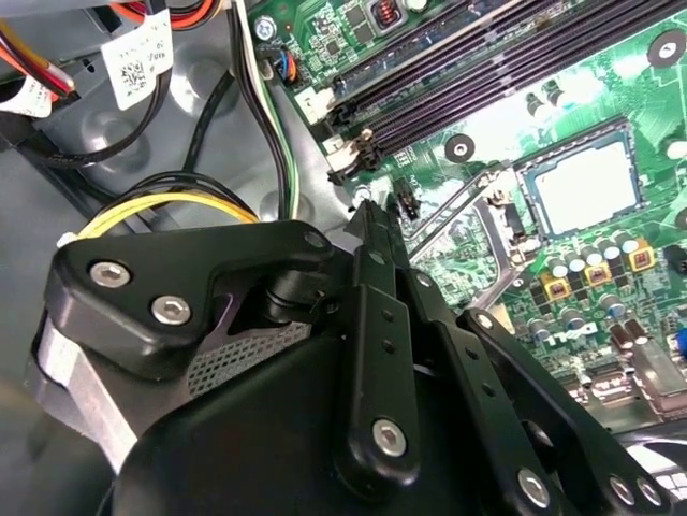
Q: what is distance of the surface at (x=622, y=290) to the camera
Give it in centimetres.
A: 20.5 cm
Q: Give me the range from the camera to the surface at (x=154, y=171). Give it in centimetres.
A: 19.6 cm
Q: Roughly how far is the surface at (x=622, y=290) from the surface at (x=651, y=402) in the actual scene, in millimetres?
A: 57 mm
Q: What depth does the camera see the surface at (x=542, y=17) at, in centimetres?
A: 14.1 cm
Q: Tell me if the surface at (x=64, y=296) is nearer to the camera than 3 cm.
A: no
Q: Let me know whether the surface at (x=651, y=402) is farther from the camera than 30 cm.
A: no
